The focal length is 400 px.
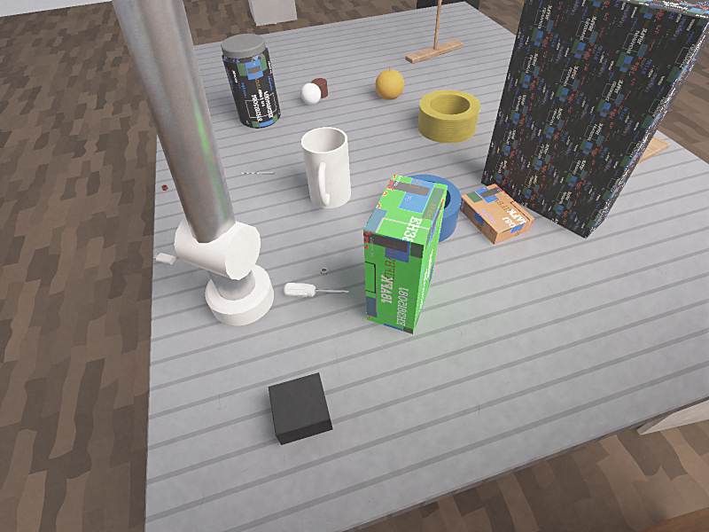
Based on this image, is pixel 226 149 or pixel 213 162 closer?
pixel 213 162

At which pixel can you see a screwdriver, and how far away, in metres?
(306,290), 0.536 metres

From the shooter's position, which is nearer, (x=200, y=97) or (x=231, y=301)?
(x=200, y=97)

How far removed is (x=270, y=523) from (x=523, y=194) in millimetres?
554

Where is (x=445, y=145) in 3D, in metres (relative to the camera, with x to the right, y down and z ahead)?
(0.172, -0.227, 0.761)

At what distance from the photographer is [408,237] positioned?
0.38 metres

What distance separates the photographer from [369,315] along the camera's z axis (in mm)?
508

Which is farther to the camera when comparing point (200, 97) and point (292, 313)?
point (292, 313)

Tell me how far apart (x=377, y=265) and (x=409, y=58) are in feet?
2.51

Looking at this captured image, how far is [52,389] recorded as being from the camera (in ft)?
4.26

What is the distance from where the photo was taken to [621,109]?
464 mm

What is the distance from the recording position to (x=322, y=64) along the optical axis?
1013 mm

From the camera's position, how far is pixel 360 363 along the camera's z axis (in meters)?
0.48

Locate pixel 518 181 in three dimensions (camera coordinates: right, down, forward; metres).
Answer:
(0.255, -0.131, 0.624)

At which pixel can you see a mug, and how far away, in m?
(327, 167), 0.600 m

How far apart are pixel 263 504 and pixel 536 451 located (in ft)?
0.91

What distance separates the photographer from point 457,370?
469mm

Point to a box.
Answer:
(495, 214)

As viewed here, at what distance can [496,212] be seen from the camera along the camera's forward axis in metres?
0.60

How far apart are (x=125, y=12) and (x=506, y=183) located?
543 millimetres
